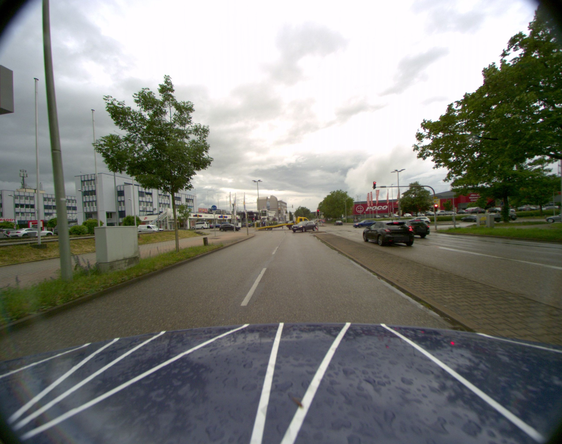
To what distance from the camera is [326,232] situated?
2617 cm

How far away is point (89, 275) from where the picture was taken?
5418 mm

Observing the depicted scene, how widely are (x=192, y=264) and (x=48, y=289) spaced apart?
158 inches

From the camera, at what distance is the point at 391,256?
8.81 m

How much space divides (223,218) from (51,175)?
7378cm

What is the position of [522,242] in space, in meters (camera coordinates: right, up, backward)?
(15.01, -1.15, -12.33)

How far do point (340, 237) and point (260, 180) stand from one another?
2722cm

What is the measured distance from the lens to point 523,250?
9415 mm

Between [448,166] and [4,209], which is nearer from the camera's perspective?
[448,166]

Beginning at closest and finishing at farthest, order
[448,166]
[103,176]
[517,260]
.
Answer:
1. [517,260]
2. [448,166]
3. [103,176]

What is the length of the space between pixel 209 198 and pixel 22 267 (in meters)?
59.3

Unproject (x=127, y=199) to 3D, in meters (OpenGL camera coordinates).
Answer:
(-45.71, 7.19, -58.29)

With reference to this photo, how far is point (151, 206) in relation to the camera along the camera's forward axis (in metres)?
64.6

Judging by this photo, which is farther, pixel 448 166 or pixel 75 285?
pixel 448 166

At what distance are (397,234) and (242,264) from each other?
7.93 m

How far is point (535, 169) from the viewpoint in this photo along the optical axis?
24.3 m

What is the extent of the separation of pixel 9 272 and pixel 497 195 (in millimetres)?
41933

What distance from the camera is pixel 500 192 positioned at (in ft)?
87.1

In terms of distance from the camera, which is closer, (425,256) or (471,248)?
(425,256)

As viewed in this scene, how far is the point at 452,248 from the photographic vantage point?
1041cm

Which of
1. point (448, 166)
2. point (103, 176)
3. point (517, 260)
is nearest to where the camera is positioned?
point (517, 260)

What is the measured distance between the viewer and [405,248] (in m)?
10.7

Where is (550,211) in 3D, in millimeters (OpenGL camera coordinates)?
(62909, 3091, -46329)
